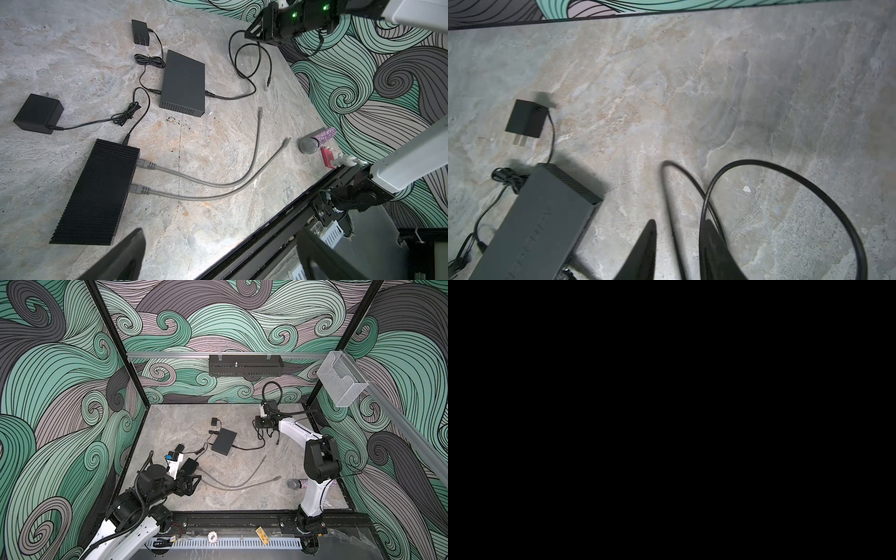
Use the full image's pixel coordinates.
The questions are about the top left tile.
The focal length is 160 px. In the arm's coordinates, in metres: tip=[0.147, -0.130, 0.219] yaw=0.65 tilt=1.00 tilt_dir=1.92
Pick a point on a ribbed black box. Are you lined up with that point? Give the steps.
Ribbed black box: at (97, 194)
Going straight down, the gripper lands at: (164, 232)
Gap right in the picture ≈ -0.106 m
Gap up in the picture ≈ 0.047 m
Picture right, in the arm's axes = (cos(yaw), sin(yaw)) = (cos(0.65), sin(0.65)) = (0.796, 0.605)
Picture up, in the arm's axes = (-sin(yaw), cos(yaw)) = (-0.605, 0.796)
Move = gap right * picture right + gap up * picture up = -0.106 * (0.796, 0.605) + 0.047 * (-0.605, 0.796) = (-0.113, -0.027) m
New position = tip + move = (0.147, -0.130) + (-0.113, -0.027) = (0.034, -0.157) m
Length of the move = sqrt((-0.113)^2 + (-0.027)^2) = 0.116 m
Lined up (within 0.02 m)? 0.116 >= 0.02, so no
